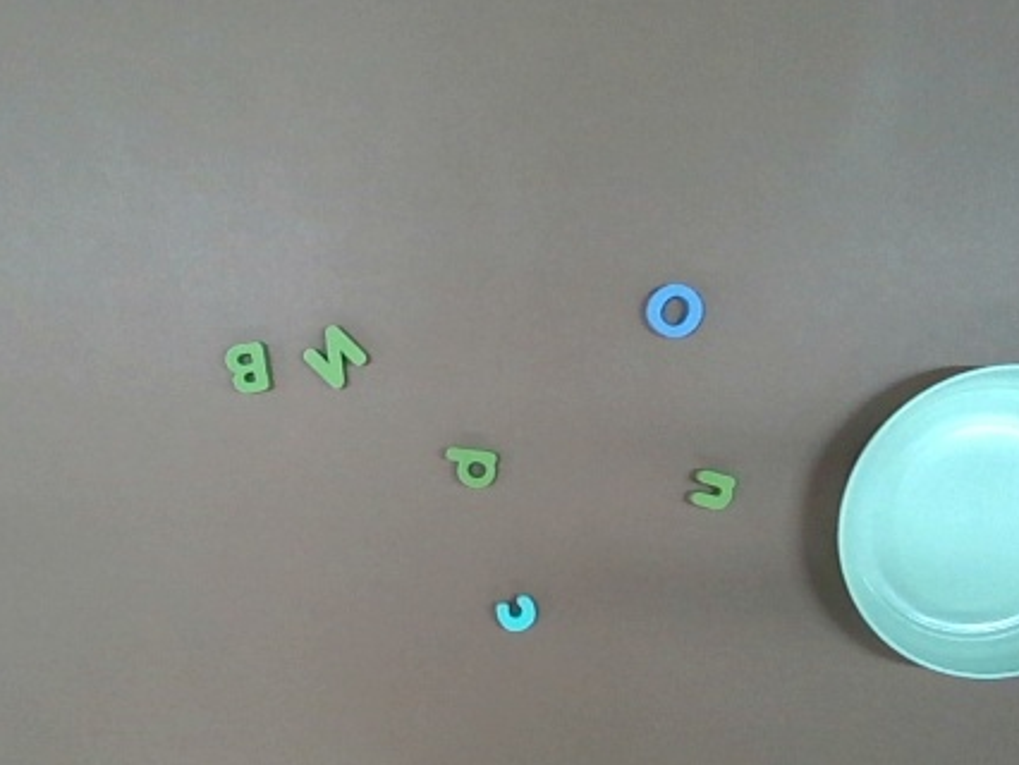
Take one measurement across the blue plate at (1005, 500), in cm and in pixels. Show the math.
Real span ~ 19.6 cm
Edge pixels: (1002, 366), (1002, 675)
Span in pixels = 675 - 366 = 309 px
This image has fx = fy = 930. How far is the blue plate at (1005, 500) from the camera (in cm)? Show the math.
Distance from the camera = focal length * real span / span in pixels = 930 * 19.6 / 309 = 59.0 cm
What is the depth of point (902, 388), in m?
0.58
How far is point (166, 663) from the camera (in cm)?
63.5
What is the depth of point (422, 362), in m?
0.59
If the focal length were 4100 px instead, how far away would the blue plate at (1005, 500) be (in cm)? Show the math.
Distance from the camera = focal length * real span / span in pixels = 4100 * 19.6 / 309 = 260.1 cm
